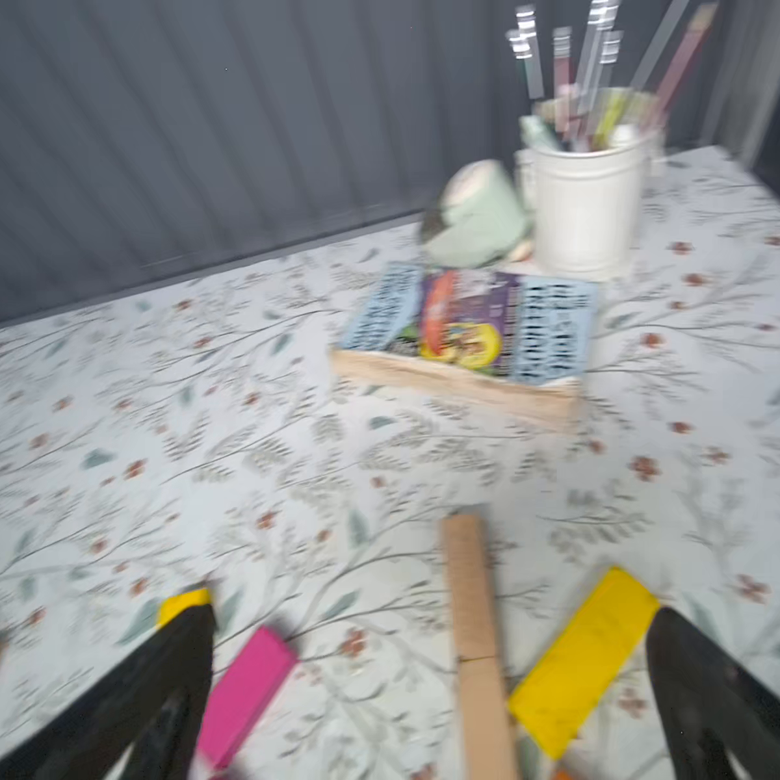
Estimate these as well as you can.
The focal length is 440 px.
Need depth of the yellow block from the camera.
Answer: 22.4 cm
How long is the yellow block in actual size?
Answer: 9.1 cm
